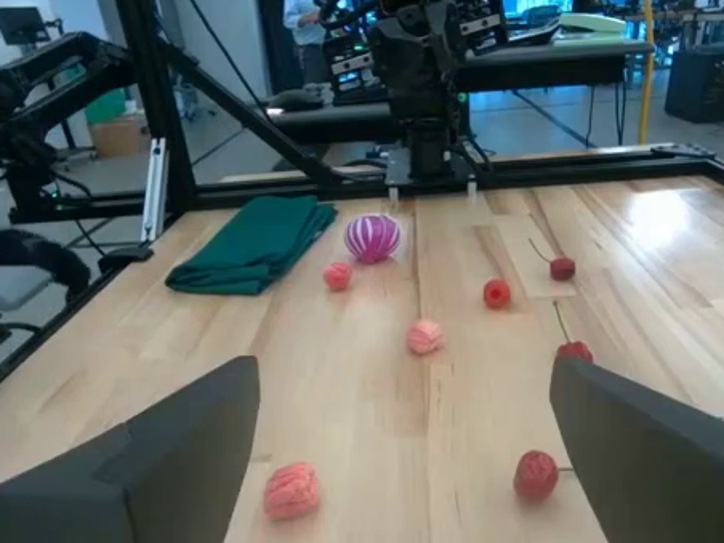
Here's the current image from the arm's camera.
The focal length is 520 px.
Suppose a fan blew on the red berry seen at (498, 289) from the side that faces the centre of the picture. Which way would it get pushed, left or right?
Right.

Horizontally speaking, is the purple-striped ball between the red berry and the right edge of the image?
No.

